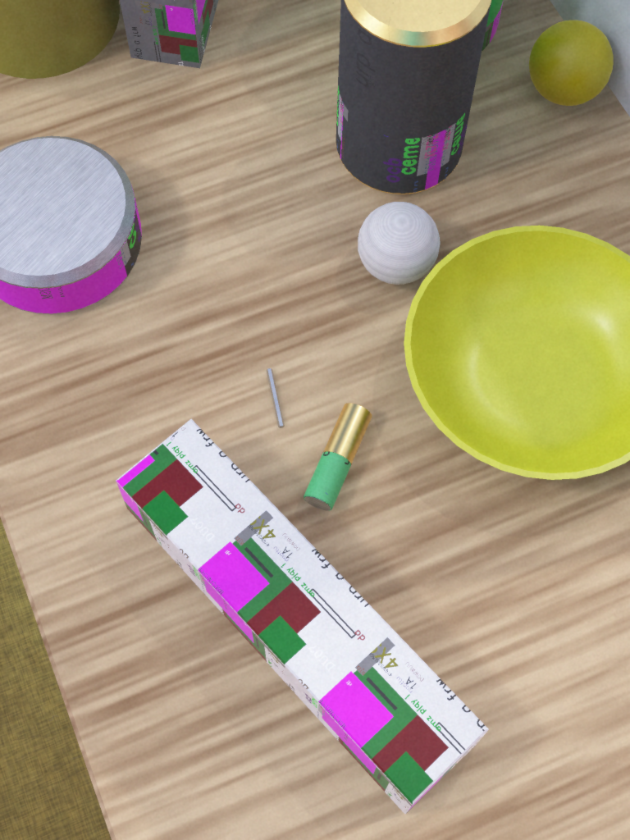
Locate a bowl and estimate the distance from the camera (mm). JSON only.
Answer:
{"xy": [527, 351], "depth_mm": 605}

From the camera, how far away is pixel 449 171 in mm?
639

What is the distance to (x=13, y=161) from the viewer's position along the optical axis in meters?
0.608

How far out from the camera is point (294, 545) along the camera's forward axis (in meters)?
0.529

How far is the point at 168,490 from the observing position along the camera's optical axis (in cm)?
53.8

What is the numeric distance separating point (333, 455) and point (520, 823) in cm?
17.7

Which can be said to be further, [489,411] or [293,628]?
[489,411]

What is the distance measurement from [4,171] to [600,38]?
305mm

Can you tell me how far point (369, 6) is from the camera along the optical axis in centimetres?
53.7

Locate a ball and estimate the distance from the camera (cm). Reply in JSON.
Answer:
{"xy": [571, 62], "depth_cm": 63.0}

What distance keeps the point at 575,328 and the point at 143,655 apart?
0.844 feet

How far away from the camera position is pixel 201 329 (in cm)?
61.3

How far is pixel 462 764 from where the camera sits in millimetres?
533

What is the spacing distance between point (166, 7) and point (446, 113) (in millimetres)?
159

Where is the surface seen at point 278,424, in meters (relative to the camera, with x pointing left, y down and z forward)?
(0.017, 0.002, 0.591)

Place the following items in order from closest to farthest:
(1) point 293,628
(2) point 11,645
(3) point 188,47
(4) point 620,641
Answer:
(1) point 293,628
(4) point 620,641
(3) point 188,47
(2) point 11,645

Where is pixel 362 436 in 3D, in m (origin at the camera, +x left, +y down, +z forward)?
(-0.022, 0.008, 0.581)

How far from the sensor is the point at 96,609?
1.831 ft

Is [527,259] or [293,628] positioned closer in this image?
[293,628]
